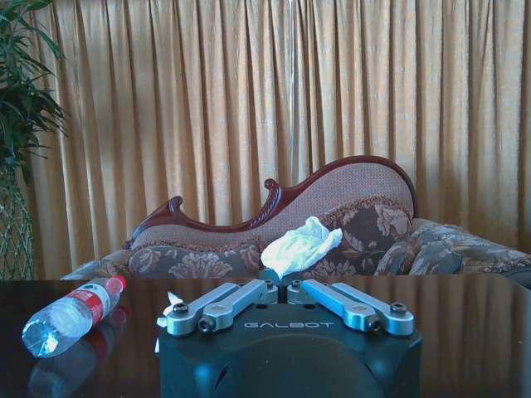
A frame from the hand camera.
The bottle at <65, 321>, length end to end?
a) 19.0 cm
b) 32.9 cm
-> a)
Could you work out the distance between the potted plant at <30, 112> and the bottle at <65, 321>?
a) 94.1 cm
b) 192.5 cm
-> b)
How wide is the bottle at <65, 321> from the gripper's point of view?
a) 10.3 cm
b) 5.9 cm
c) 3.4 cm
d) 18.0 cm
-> b)
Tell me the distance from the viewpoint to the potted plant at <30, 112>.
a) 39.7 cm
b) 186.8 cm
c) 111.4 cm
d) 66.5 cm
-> b)
